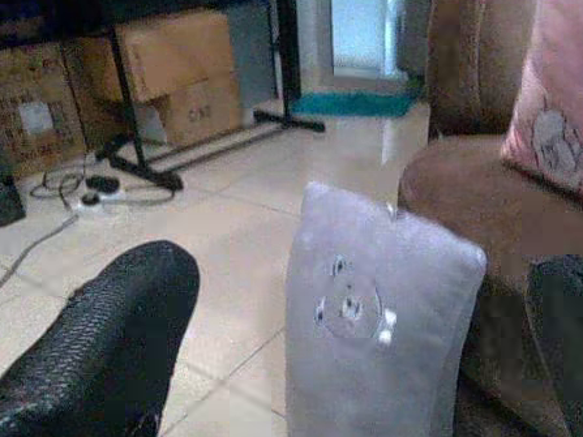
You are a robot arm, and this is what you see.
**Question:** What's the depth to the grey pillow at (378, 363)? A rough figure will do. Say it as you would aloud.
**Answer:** Four hundred seventy-three millimetres

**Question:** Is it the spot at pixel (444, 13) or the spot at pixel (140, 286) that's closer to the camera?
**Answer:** The spot at pixel (140, 286)

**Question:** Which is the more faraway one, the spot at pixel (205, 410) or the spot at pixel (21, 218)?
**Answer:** The spot at pixel (21, 218)

